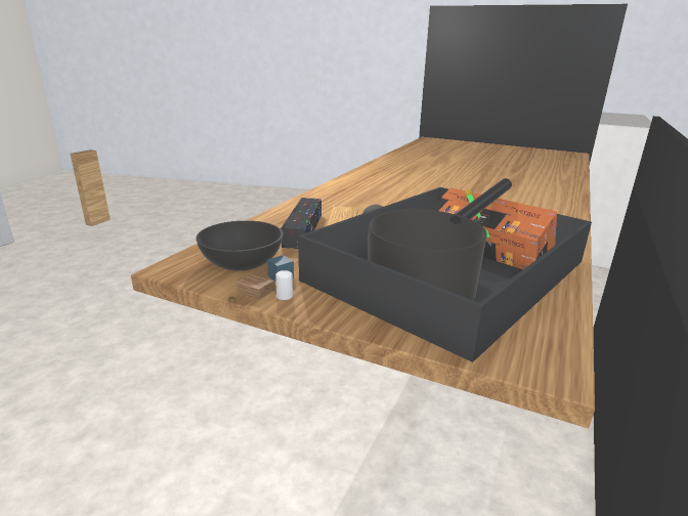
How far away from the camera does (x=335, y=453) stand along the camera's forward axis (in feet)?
4.487

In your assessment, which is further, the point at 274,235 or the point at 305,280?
the point at 274,235

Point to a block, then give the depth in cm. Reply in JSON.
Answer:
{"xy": [255, 286], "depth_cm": 66.6}

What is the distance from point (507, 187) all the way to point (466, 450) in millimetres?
910

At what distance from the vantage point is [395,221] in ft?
2.432

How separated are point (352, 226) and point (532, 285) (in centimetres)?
29.7

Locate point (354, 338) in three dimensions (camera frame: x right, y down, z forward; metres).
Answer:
(0.013, 0.101, 0.580)

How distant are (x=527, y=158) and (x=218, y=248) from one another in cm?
124.7

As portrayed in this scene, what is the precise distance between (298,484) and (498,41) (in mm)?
1669

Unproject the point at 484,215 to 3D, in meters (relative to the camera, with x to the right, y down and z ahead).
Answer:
(0.240, -0.072, 0.781)

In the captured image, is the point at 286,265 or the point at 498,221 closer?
the point at 286,265

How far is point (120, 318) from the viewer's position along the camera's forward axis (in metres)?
2.022

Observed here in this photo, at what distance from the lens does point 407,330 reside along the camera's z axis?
593mm

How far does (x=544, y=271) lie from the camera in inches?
25.60

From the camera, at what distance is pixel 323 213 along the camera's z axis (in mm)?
1021

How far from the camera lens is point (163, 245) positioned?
2777mm

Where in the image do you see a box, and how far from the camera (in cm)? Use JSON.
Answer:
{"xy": [301, 221], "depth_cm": 85.5}

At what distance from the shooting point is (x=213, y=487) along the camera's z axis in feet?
4.117

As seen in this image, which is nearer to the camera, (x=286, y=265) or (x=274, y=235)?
(x=286, y=265)
